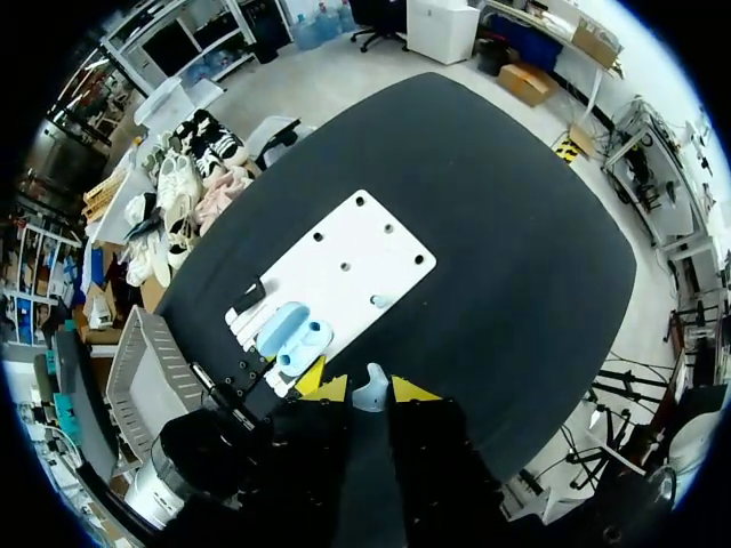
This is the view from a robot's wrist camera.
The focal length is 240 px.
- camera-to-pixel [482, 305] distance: 12in
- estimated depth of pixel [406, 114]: 15in
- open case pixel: [295, 333]
